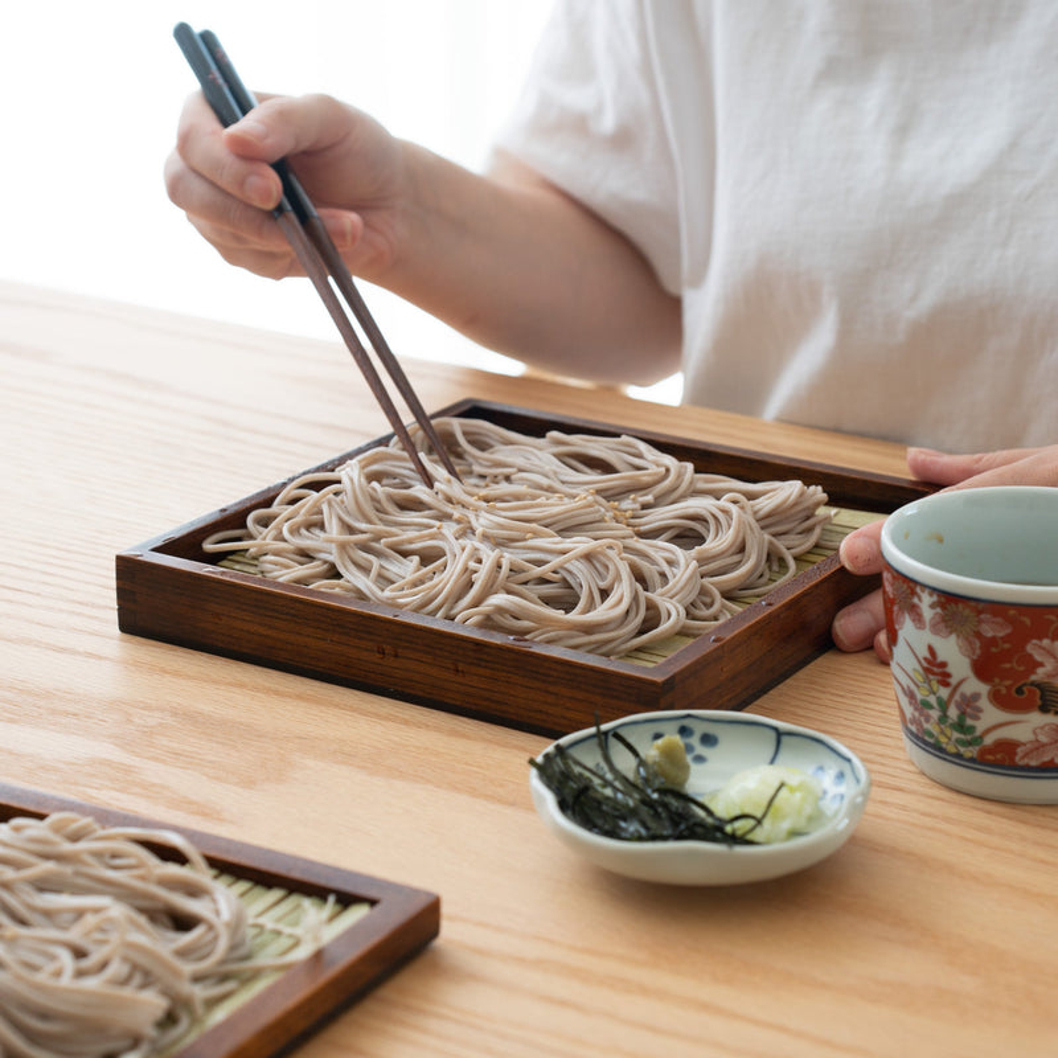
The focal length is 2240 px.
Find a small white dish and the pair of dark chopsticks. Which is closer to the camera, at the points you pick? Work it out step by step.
Small white dish: at (706, 774), depth ≈ 66.8 cm
Pair of dark chopsticks: at (312, 245), depth ≈ 94.6 cm
Depths: 66.8 < 94.6
Closer: small white dish
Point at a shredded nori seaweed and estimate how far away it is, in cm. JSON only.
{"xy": [635, 799], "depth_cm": 64.2}
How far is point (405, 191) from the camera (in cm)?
110.4
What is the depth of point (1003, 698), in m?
0.67
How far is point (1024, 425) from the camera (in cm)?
107.6
